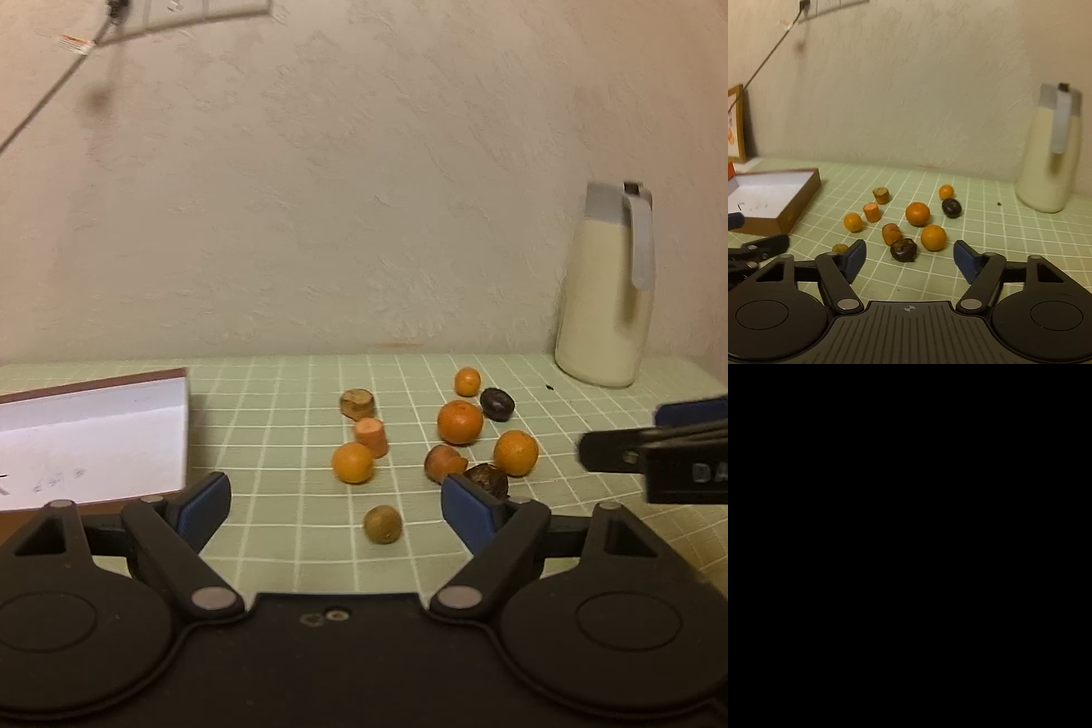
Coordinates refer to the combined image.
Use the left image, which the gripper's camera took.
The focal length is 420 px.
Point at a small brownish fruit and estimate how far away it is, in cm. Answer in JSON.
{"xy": [382, 524], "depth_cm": 27.0}
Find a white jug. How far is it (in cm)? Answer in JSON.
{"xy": [607, 292], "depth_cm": 44.4}
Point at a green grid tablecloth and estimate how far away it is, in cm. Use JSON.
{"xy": [293, 425], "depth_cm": 42.0}
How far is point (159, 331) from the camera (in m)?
0.58
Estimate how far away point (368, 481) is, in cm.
34.2
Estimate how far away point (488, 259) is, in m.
0.56
